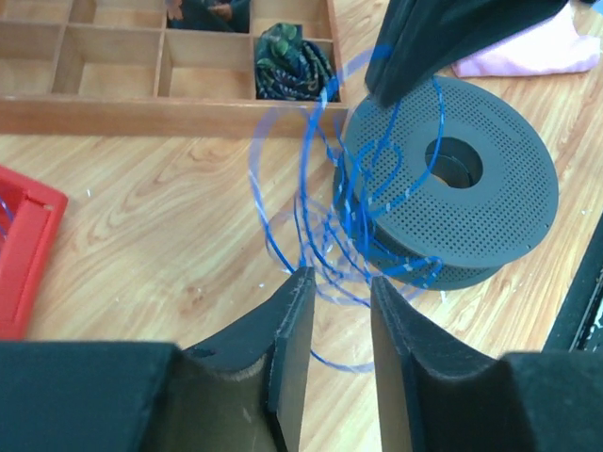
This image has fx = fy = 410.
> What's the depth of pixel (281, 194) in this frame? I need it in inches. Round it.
Around 16 in
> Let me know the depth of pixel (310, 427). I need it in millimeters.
Around 311 mm
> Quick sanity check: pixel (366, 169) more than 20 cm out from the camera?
Yes
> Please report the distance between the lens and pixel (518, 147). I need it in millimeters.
Around 362 mm
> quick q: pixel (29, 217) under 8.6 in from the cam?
No
